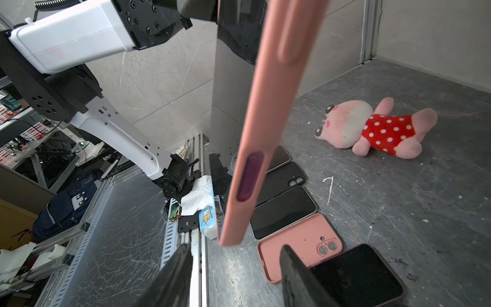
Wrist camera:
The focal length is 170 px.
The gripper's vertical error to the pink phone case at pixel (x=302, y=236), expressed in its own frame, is 8.0 inches down.
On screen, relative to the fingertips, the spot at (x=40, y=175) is higher.
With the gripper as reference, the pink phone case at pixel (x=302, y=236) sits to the right.
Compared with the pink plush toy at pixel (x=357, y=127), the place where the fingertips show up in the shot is lower.
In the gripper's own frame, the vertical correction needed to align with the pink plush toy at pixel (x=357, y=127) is 1.3 inches down.
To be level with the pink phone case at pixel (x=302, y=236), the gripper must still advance 7.0 inches.
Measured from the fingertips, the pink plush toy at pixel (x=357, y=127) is 16.0 inches away.
